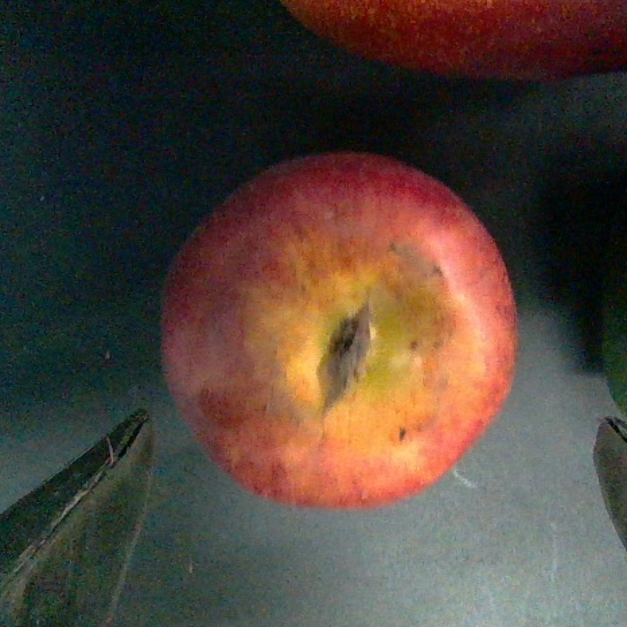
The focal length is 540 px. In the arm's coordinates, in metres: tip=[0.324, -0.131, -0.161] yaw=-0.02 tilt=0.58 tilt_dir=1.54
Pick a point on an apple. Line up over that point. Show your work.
Apple: pixel (339, 326)
Spot straight below the gripper: (372, 433)
Error right in the picture ≈ -0.007 m
Error up in the picture ≈ 0.019 m
Picture right, in the arm's axes = (cos(yaw), sin(yaw)) = (cos(-0.02), sin(-0.02)) = (1.000, -0.020)
Picture up, in the arm's axes = (-sin(yaw), cos(yaw)) = (0.020, 1.000)
Move = error right × picture right + error up × picture up = -0.007 × (1.000, -0.020) + 0.019 × (0.020, 1.000) = (-0.007, 0.019) m
New position = tip + move = (0.324, -0.131) + (-0.007, 0.019) = (0.317, -0.112) m
Distance to move = √((-0.007)² + 0.019²) = 0.02025 m
Already lined up (within 0.02 m)? 0.02025 ≥ 0.02, so no
